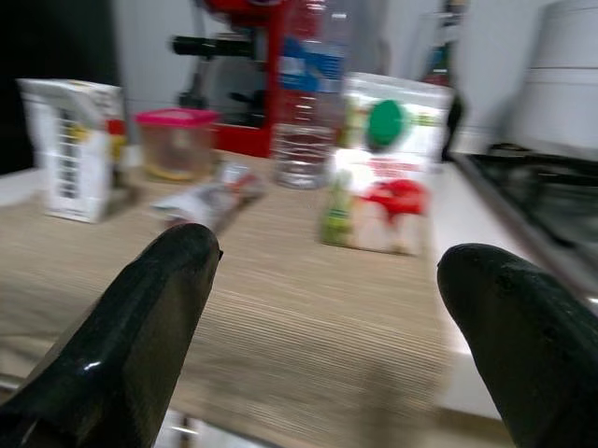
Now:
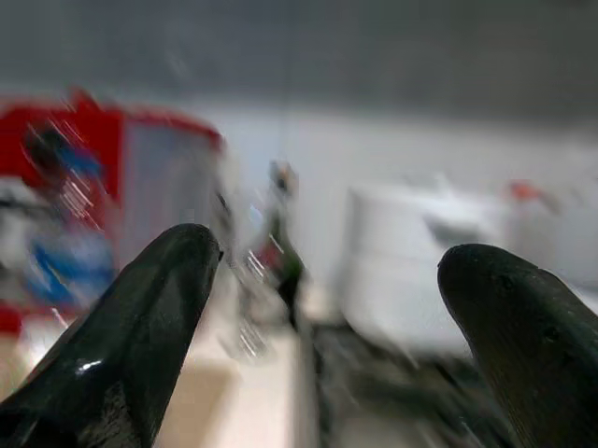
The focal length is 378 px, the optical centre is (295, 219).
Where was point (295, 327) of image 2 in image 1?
[453, 160]
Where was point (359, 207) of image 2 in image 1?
[550, 23]
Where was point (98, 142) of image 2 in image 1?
out of view
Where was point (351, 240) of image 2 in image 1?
[534, 61]
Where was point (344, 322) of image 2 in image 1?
[501, 156]
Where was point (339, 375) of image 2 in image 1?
[514, 184]
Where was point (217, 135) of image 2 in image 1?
out of view
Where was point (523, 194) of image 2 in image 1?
out of view
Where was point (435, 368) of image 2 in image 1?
out of view
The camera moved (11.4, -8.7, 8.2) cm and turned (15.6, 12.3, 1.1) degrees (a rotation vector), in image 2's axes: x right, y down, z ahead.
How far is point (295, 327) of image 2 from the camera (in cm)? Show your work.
Match in image 1: (453, 160)
Lens distortion: small
Without the rotation = (453, 160) rotated by (-15.6, -12.3, -1.1) degrees = (363, 262)
Disparity in x = 363 - 295 = 68 px
Pixels from centre = 363 - 295 = 68 px
Depth = (focal length · move right - pixels from centre · move ahead) / disparity = (378 · 11.4 - 68 · 8.2) / 68 = (4309.2 - 557.6) / 68 = 3751.6 / 68 = 55.2 cm
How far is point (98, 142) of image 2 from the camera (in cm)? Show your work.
Match in image 1: out of view, so can't triangulate
Depth ≈ 41.2 cm
